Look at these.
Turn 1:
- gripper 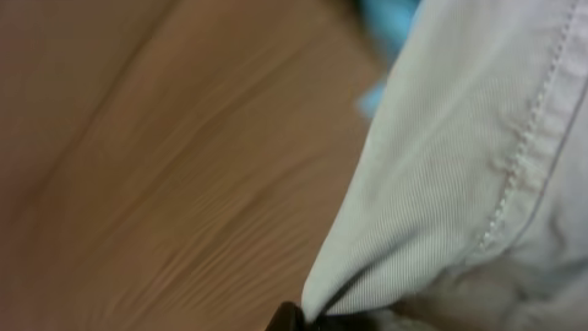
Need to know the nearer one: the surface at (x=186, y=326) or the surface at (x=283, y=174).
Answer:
the surface at (x=283, y=174)
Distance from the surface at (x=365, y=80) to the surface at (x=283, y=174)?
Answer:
0.112 m
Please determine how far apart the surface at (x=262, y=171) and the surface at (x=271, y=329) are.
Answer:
0.306 m
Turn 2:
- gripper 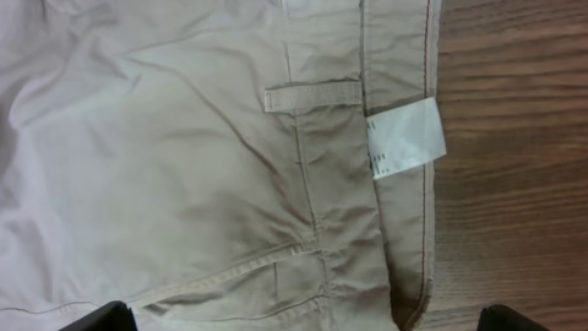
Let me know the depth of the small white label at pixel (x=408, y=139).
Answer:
0.231 m
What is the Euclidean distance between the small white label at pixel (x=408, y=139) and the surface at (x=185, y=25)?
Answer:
0.147 m
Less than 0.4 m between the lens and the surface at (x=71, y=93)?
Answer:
yes
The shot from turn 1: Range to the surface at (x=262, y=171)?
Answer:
0.380 m
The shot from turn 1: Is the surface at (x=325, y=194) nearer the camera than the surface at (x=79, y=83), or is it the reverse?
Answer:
the surface at (x=325, y=194)
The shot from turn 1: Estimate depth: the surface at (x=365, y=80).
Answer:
0.316 m
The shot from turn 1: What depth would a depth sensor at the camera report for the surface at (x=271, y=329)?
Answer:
0.076 m
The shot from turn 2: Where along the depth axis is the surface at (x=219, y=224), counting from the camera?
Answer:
0.269 m
